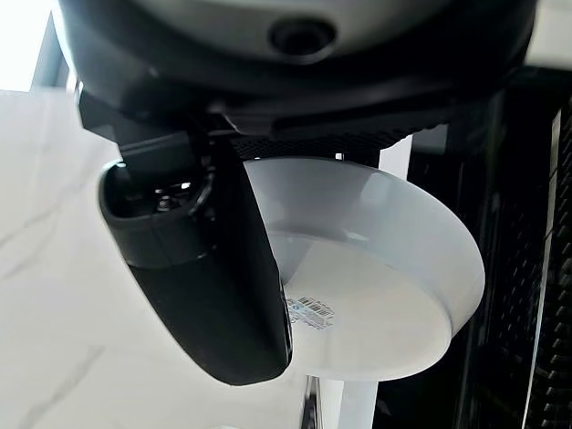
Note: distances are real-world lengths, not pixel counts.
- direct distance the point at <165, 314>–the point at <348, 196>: 0.080 m
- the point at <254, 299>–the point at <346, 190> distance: 0.065 m
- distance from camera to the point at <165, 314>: 0.067 m
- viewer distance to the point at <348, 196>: 0.115 m
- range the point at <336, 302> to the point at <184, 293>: 0.085 m
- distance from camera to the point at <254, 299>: 0.070 m
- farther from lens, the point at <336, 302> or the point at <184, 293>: The point at <336, 302>
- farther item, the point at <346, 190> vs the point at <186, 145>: The point at <346, 190>
